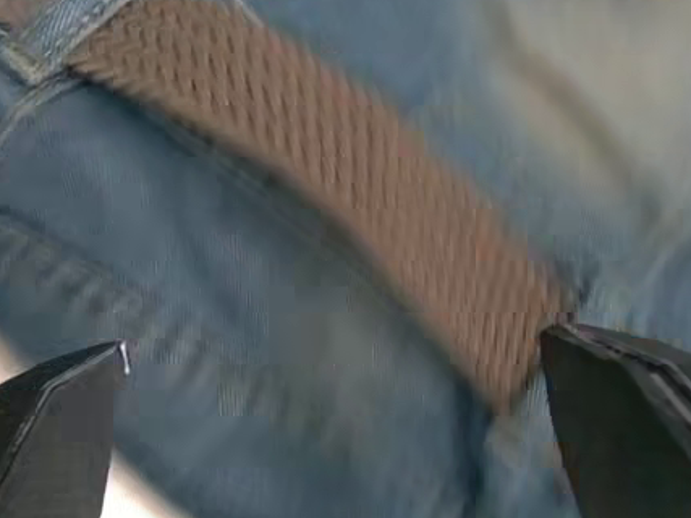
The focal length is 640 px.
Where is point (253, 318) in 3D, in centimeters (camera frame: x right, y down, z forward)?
(-2.2, 1.4, 14.4)

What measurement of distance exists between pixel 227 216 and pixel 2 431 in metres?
0.088

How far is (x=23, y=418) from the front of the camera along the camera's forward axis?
0.217ft

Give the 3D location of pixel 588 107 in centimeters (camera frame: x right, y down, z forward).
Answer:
(6.6, -4.1, 17.4)

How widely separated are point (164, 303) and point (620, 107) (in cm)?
13.3

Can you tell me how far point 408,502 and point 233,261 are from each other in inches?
2.69

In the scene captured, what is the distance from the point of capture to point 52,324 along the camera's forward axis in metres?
0.135

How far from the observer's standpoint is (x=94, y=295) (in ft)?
0.450

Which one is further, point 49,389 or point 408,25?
point 408,25

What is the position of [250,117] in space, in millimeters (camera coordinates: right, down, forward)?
(-23, -33, 147)

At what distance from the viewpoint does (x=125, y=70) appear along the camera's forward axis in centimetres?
14.5

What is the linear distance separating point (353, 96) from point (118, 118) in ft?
0.187

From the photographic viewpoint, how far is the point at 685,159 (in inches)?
6.93

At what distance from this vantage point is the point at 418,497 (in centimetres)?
14.0

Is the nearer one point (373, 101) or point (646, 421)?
point (646, 421)

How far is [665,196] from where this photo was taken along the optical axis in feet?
0.562

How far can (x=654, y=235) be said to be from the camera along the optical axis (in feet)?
0.550

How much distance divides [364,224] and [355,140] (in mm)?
21

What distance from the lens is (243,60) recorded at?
152mm

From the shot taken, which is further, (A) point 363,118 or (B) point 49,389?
(A) point 363,118

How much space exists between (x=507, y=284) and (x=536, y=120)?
0.049 meters
